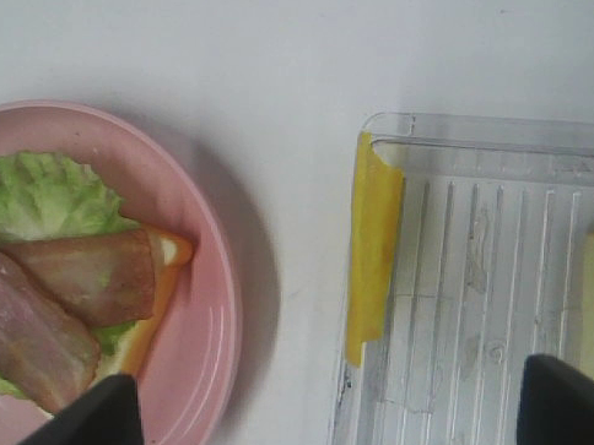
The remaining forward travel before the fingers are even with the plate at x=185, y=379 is 16.0 centimeters.
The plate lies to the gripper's left.
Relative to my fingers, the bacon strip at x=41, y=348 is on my left.
